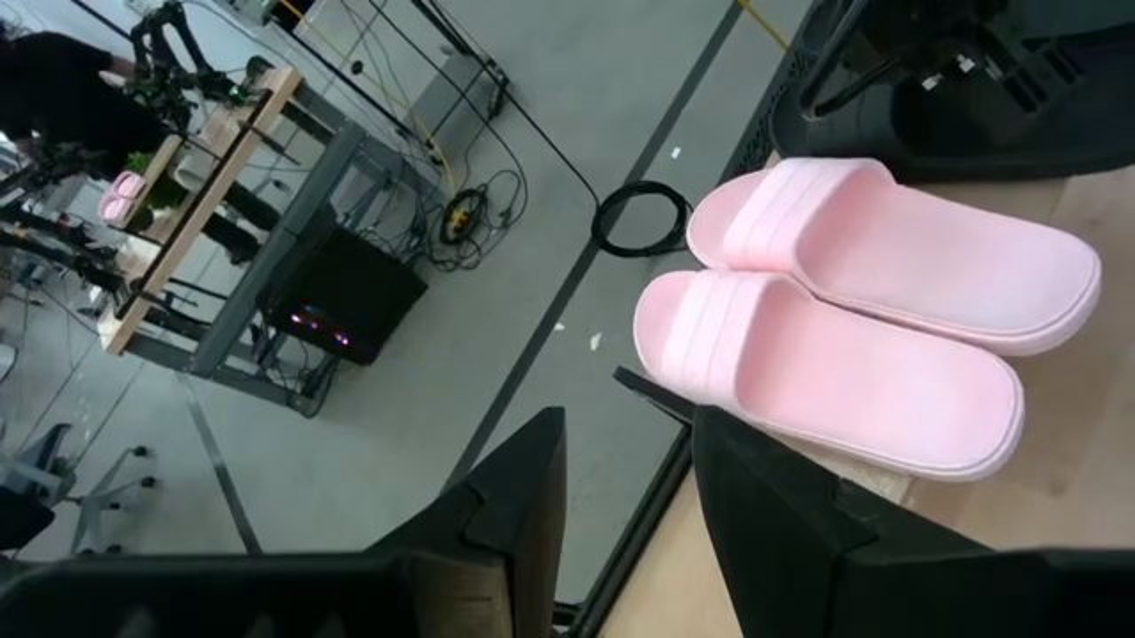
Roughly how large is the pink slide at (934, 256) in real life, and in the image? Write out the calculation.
True size ≈ 24.2 cm
Edge pixels: (714, 190), (1093, 304)
Size in pixels = √((1093 - 714)² + (304 - 190)²) = 396 px
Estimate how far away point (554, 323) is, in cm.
199.3
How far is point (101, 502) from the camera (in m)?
3.462
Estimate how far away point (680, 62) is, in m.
2.167
